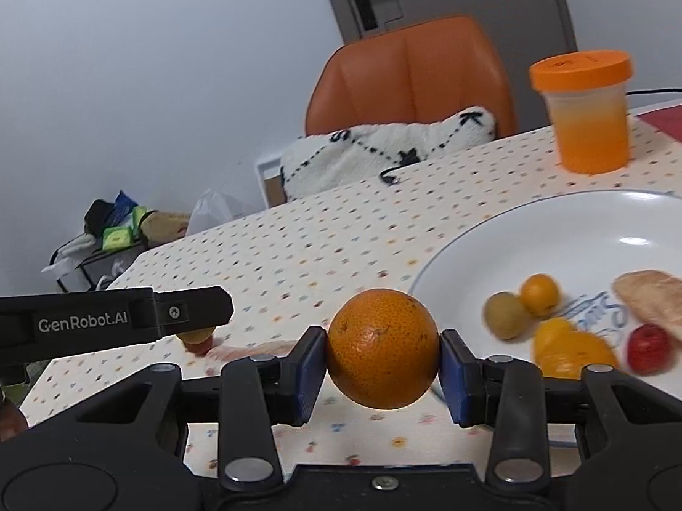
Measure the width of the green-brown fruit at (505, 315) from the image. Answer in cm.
Probably around 2.4 cm.

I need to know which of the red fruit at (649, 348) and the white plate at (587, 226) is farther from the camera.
That would be the white plate.

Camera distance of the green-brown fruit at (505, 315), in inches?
9.5 in, roughly.

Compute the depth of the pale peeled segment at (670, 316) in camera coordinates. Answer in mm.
About 189 mm.

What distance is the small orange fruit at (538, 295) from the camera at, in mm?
The camera is 247 mm from the small orange fruit at (538, 295).

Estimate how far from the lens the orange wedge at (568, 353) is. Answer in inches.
That's 7.3 in.

